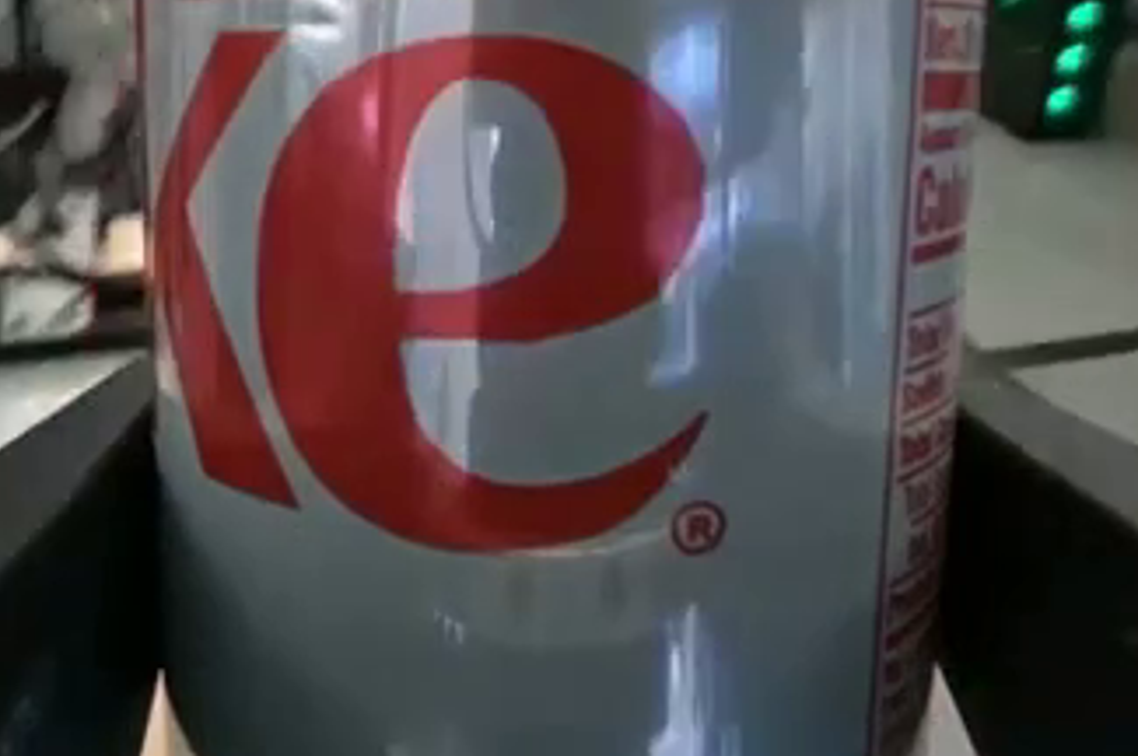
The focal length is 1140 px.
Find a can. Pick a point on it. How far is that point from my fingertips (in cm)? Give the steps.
Where the fingertips would meet: pixel (541, 425), depth ≈ 10.9 cm
Can: pixel (561, 22), depth ≈ 6.8 cm
Ahead = object depth − fingertip depth = 6.8 − 10.9 = -4.1 cm
Right of the fingertips ≈ -0.3 cm
Down from the fingertips ≈ -3.1 cm
Straight-line distance = √(ahead² + right² + down²) = √((-4.1)² + (-0.3)² + (-3.1)²) = 5.1 cm
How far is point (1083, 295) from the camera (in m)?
2.608
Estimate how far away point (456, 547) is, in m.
0.072
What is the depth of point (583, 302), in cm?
7.0
